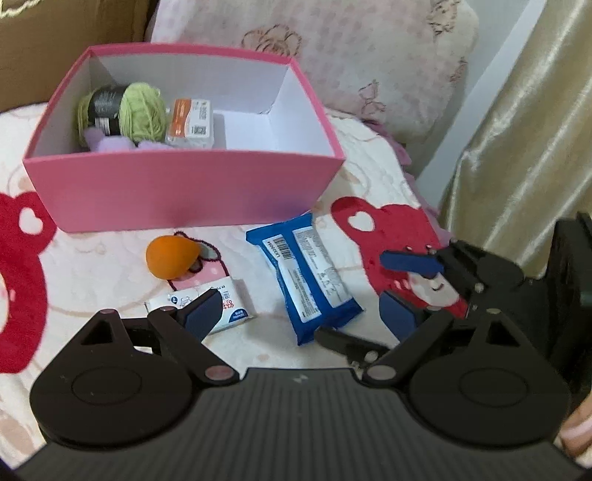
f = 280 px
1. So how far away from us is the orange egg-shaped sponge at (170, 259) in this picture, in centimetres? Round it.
Somewhere near 22 cm.
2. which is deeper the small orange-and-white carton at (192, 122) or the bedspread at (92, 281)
I think the small orange-and-white carton.
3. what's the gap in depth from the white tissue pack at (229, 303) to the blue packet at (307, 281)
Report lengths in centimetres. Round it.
By about 4 cm.
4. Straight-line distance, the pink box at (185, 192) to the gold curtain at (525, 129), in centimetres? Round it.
About 71 cm.
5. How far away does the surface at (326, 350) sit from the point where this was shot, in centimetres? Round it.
Close to 25 cm.
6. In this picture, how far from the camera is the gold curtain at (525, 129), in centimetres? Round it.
About 46 cm.
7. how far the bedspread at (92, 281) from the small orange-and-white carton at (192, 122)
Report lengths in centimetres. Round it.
Looks like 22 cm.
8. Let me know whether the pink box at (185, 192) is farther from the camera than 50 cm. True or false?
false
